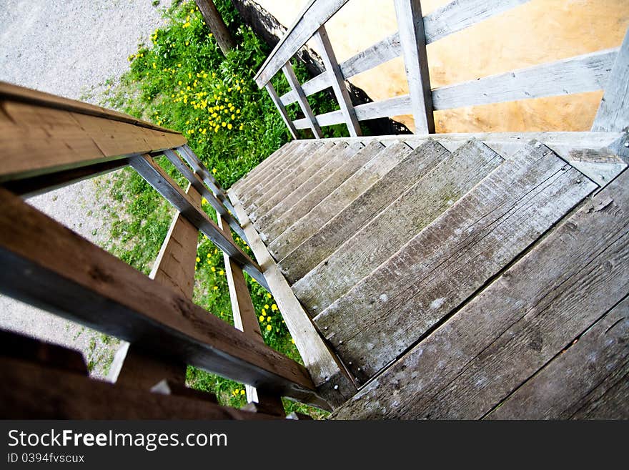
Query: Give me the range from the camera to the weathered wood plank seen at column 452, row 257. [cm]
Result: The distance from the camera to the weathered wood plank seen at column 452, row 257 is 129.0 cm.
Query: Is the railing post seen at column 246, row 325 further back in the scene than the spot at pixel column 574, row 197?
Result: Yes
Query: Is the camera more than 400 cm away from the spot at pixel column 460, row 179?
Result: No
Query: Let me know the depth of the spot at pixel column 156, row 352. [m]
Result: The spot at pixel column 156, row 352 lies at roughly 0.863 m from the camera.
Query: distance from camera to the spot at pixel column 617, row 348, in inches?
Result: The range from the camera to the spot at pixel column 617, row 348 is 40.3 in.
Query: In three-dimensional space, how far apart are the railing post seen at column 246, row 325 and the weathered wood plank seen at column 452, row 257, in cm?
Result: The distance separating the railing post seen at column 246, row 325 and the weathered wood plank seen at column 452, row 257 is roughly 85.0 cm.
